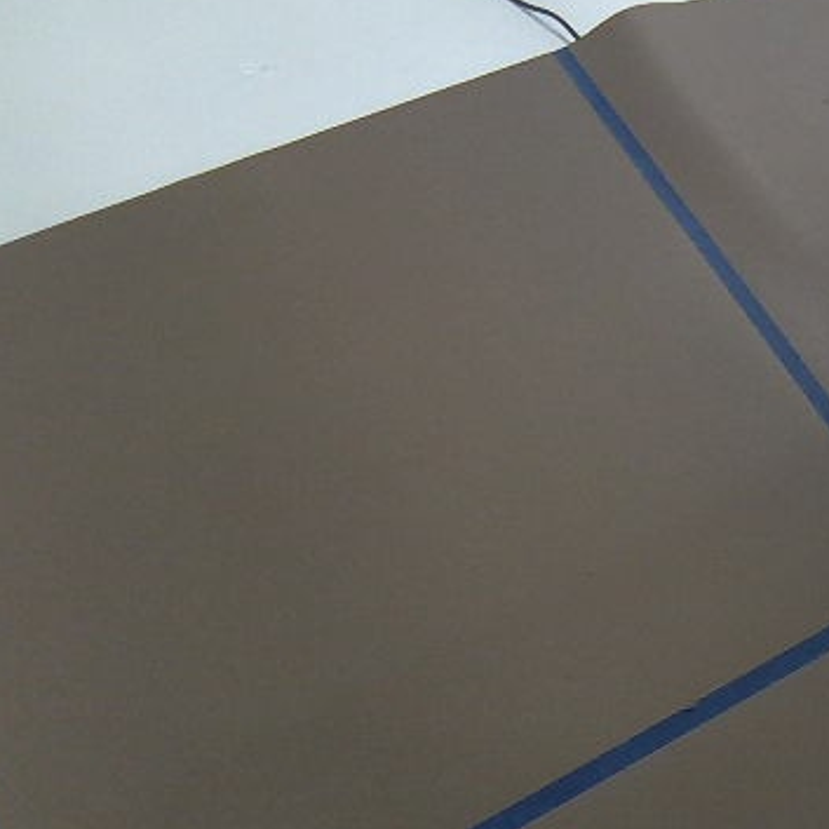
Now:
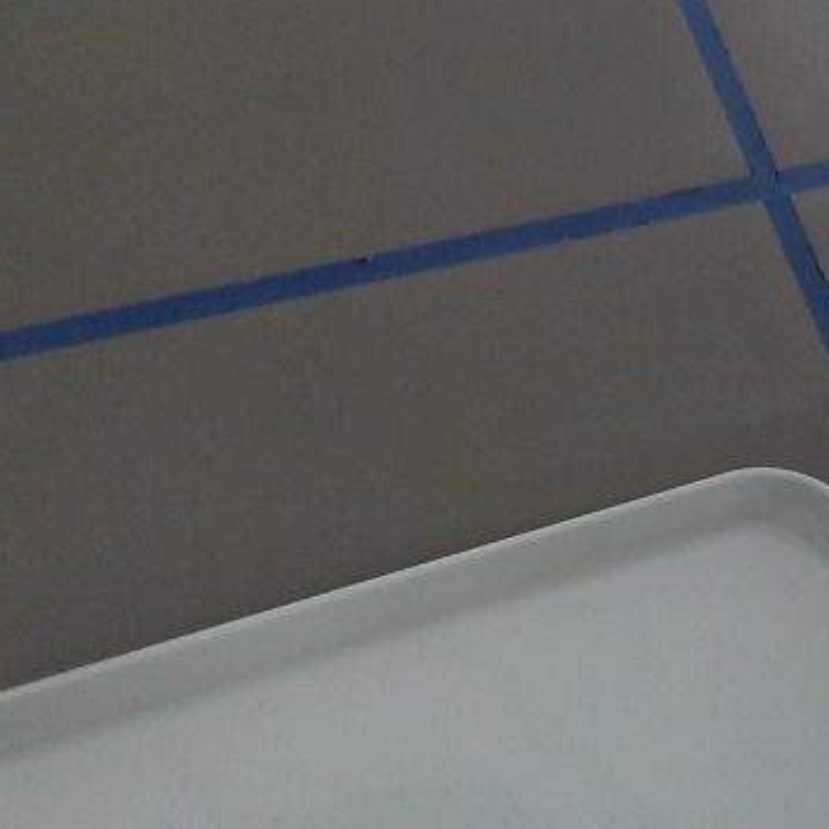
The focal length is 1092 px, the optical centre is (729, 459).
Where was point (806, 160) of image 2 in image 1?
out of view
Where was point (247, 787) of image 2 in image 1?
out of view
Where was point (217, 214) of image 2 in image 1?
[581, 700]
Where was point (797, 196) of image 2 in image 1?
out of view
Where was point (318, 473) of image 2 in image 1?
out of view
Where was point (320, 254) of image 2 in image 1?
[661, 713]
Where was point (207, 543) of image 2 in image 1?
out of view
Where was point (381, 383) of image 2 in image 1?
[736, 805]
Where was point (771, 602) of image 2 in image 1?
out of view
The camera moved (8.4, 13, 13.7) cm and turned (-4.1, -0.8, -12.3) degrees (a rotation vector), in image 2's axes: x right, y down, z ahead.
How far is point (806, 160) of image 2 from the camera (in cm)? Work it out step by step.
Match in image 1: out of view, so can't triangulate
Depth by eye ≈ 37.5 cm
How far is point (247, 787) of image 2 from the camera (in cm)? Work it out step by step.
Match in image 1: out of view, so can't triangulate
Depth by eye ≈ 26.8 cm
